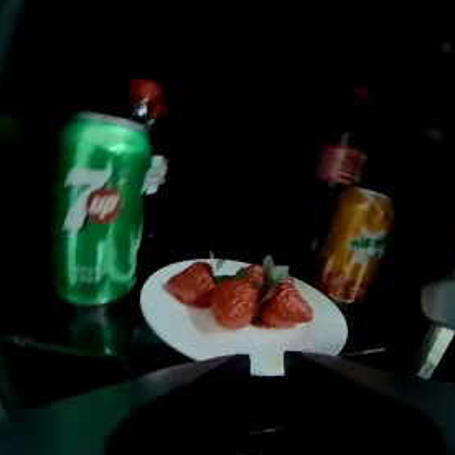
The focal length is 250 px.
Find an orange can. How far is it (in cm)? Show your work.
Location: (356, 243)
Edge pixels: (326, 236), (382, 257)
Span in pixels = √((382 − 326)² + (257 − 236)²) = 60 px
True span ≈ 5.6 cm
Depth = focal length × true span ÷ span in pixels = 250 × 5.6 ÷ 60 = 23.3 cm
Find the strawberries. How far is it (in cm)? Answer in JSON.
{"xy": [243, 295], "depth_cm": 14.8}
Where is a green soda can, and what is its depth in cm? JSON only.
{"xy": [101, 213], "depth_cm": 12.3}
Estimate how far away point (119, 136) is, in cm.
12.1
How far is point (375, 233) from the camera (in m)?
0.214
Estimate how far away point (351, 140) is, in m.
0.267
